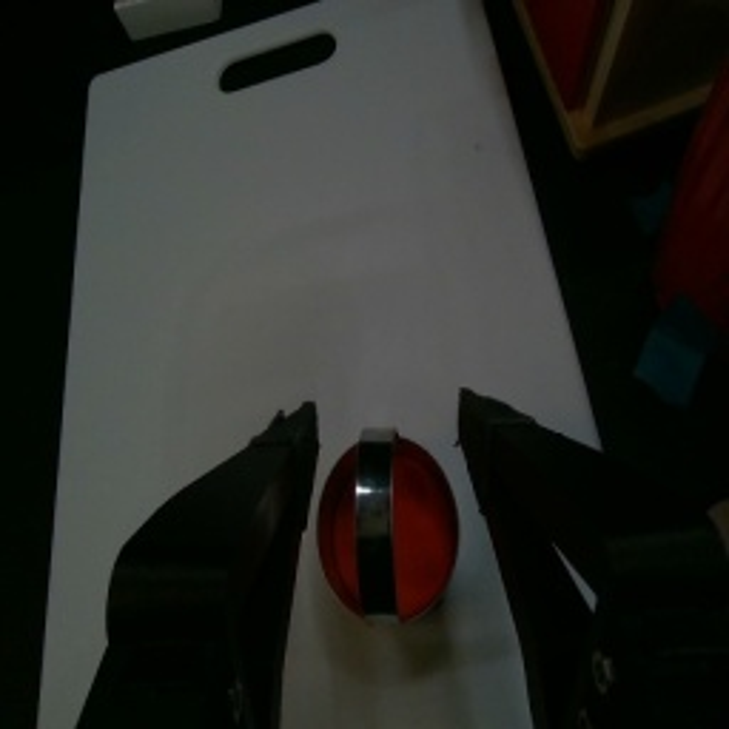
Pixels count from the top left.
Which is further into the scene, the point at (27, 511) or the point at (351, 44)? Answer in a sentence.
It's the point at (351, 44).
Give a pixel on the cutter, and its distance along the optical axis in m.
(388, 528), 0.138m
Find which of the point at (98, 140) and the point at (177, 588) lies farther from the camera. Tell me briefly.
Farther: the point at (98, 140)
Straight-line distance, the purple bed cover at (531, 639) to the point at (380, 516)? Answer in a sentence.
I'd need a view that shows the purple bed cover, and this one doesn't.
